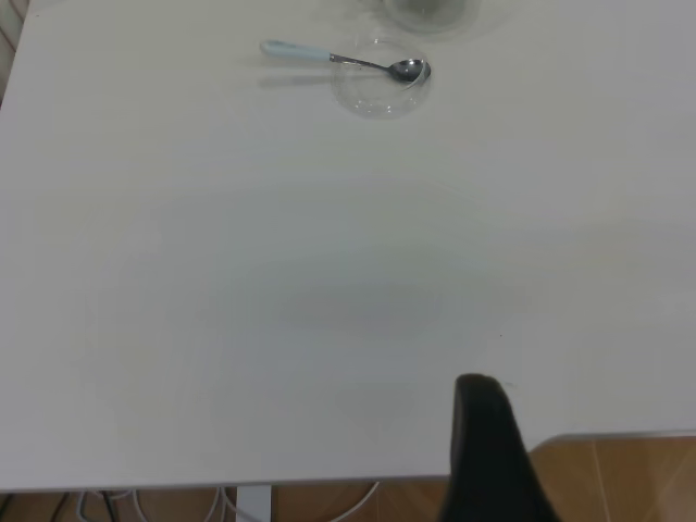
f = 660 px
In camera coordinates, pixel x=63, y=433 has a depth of 45.8 cm.
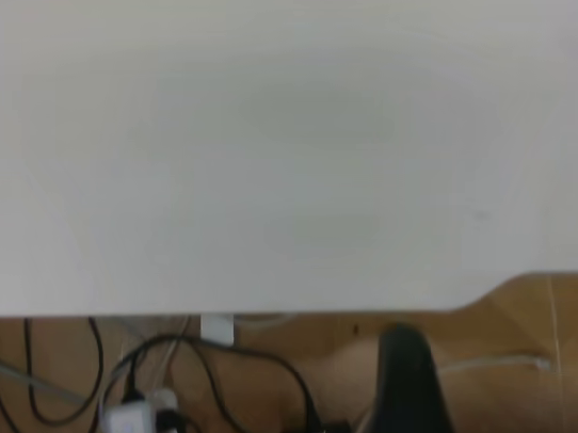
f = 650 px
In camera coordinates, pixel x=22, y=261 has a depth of 45.3 cm.
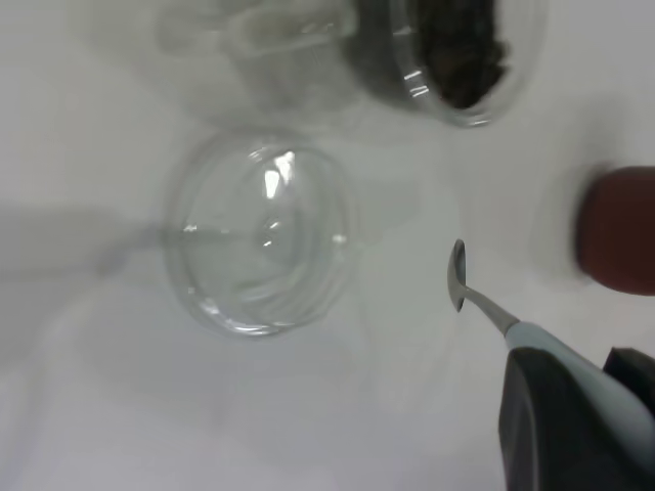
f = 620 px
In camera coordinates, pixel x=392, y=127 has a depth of 31.9 cm.
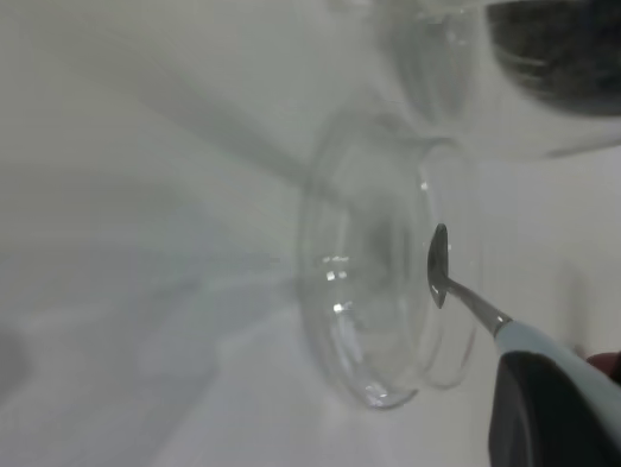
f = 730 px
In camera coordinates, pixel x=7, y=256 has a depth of 11.9 cm.
